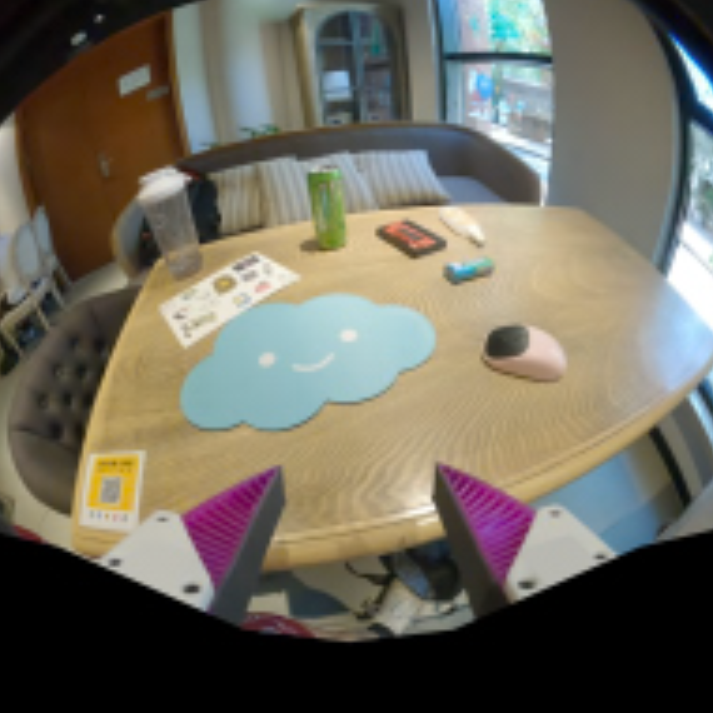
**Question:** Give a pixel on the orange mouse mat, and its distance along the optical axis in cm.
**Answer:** No orange mouse mat in view, so I can't say.

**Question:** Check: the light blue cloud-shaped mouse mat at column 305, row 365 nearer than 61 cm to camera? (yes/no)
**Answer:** Yes

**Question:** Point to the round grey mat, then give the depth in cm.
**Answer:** I don't see any round grey mat in this image.

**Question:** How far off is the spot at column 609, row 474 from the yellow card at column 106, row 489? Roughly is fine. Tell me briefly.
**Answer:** Looks like 130 cm.

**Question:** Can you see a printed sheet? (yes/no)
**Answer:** Yes

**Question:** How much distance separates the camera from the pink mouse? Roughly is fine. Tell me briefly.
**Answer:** About 34 cm.

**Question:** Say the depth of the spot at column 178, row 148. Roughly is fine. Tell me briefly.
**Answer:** Around 215 cm.

